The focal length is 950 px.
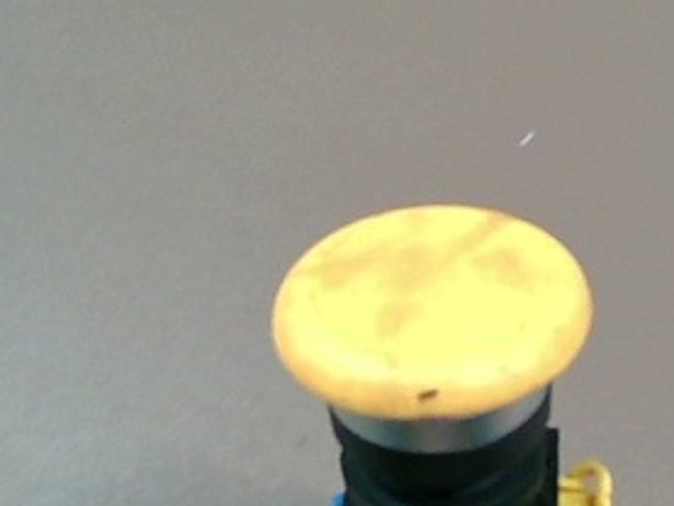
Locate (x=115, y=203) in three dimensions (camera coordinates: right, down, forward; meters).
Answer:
(-0.060, -0.013, 0.279)

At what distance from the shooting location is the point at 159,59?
12.18 inches

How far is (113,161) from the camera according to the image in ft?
0.94

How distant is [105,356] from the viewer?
0.821 feet

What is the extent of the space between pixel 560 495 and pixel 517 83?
162 millimetres

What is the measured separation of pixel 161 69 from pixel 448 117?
0.301 feet

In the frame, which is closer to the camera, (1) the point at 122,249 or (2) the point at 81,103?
(1) the point at 122,249

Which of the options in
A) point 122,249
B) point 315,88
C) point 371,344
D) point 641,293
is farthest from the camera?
point 315,88

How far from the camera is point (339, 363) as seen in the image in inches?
4.27

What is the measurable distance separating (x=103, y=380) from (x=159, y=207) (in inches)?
2.10

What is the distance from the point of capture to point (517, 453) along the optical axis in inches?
4.77

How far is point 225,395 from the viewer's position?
0.24 metres

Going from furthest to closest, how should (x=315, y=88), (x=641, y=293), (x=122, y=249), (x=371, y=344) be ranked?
(x=315, y=88)
(x=122, y=249)
(x=641, y=293)
(x=371, y=344)

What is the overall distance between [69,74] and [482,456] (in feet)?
0.76

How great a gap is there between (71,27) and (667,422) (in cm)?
22.4

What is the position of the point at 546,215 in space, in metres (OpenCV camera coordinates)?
(0.057, -0.010, 0.252)

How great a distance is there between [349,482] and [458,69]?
0.18m

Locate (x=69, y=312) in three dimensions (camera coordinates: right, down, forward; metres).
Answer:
(-0.068, 0.016, 0.260)

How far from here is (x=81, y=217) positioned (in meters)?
0.28

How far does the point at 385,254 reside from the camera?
0.12 meters

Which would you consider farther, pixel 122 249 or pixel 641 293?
pixel 122 249

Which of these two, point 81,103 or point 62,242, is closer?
point 62,242

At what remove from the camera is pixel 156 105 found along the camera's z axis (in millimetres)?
298
